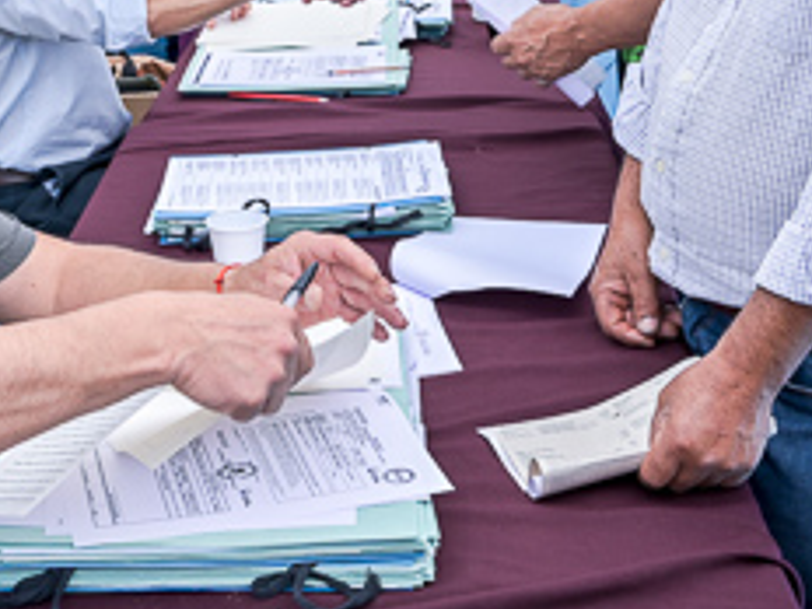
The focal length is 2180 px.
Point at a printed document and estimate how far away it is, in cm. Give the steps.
Location: (260, 474)
Edge pixels: (68, 516), (421, 442)
Span in pixels = √((421 − 68)² + (516 − 442)²) = 361 px
Real span ≈ 25.4 cm
Depth = focal length × real span ÷ span in pixels = 2180 × 25.4 ÷ 361 = 153.4 cm
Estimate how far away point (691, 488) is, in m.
1.58
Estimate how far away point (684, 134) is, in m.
1.78
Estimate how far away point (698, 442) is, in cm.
156.1
